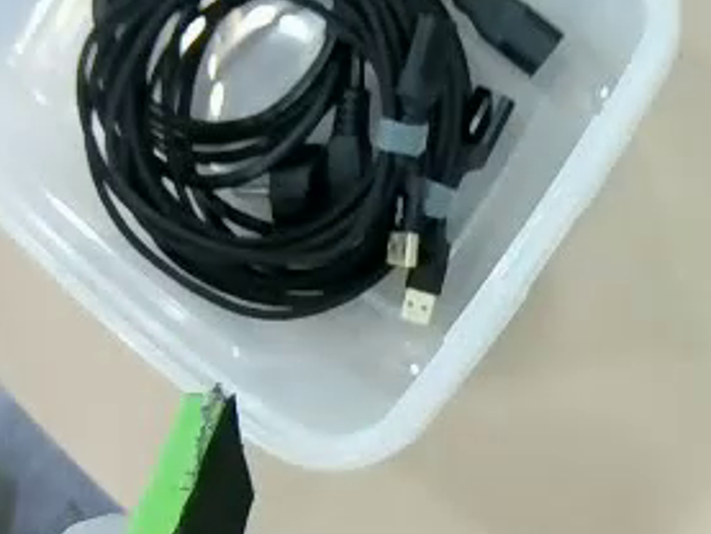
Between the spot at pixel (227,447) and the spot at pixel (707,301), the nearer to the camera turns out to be the spot at pixel (227,447).
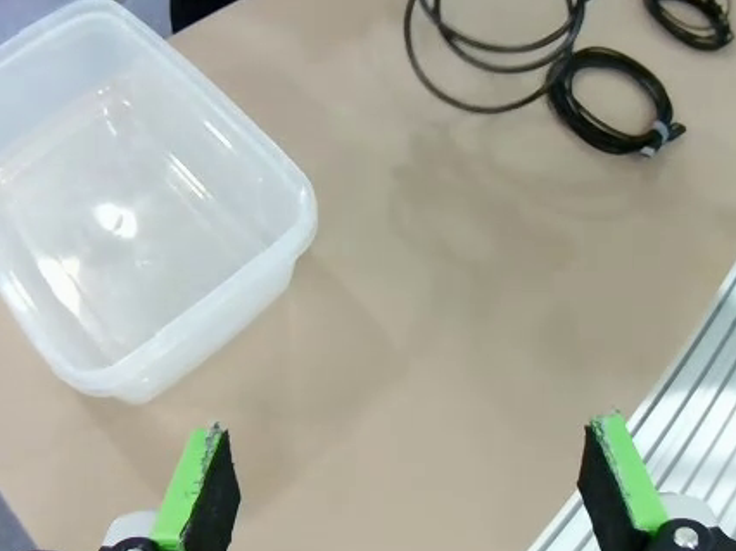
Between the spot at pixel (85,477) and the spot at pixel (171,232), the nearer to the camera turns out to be the spot at pixel (85,477).
